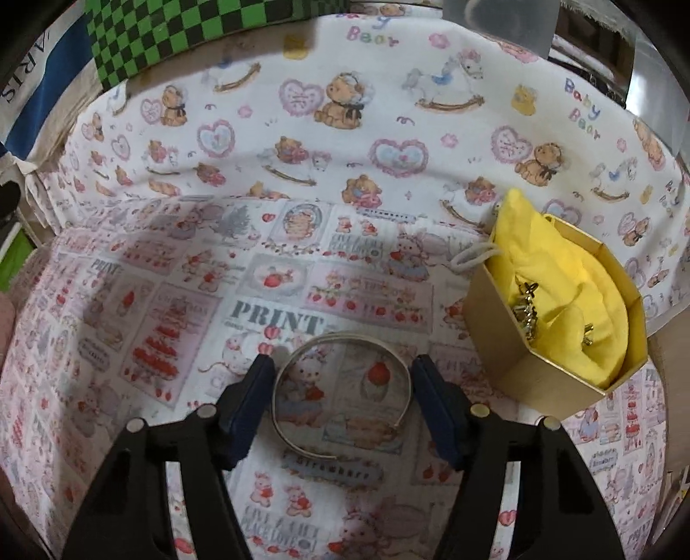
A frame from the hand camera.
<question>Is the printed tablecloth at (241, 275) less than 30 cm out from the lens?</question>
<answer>Yep.</answer>
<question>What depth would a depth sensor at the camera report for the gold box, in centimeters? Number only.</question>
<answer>9.4</answer>
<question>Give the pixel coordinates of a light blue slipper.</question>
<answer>Not found.</answer>
